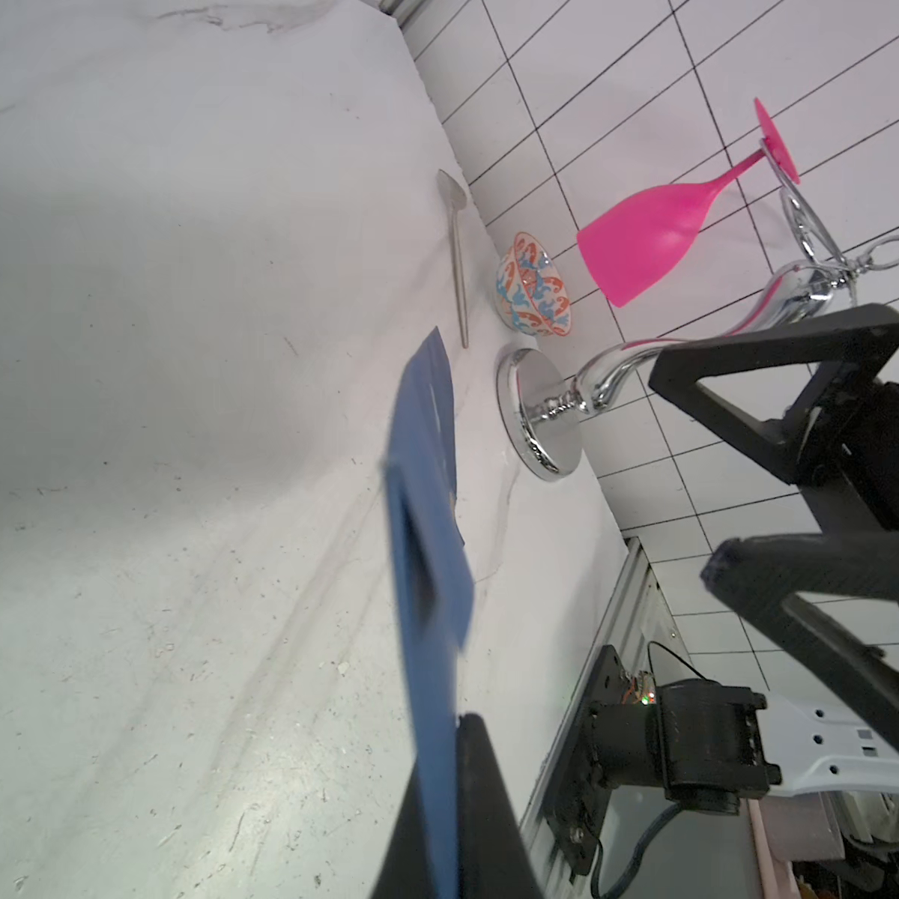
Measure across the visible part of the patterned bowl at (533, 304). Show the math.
Actual span ≈ 11.7 cm
Opposite edges: (533, 237), (533, 334)
Span in pixels = 334 − 237 = 97 px
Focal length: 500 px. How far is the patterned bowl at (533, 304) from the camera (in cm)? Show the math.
Depth = focal length × actual span ÷ span in pixels = 500 × 11.7 ÷ 97 = 60.3 cm
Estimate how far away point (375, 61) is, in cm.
54.6
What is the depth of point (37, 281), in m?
0.239
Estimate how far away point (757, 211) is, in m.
0.541
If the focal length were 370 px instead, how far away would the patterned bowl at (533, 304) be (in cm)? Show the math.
Depth = focal length × actual span ÷ span in pixels = 370 × 11.7 ÷ 97 = 44.6 cm
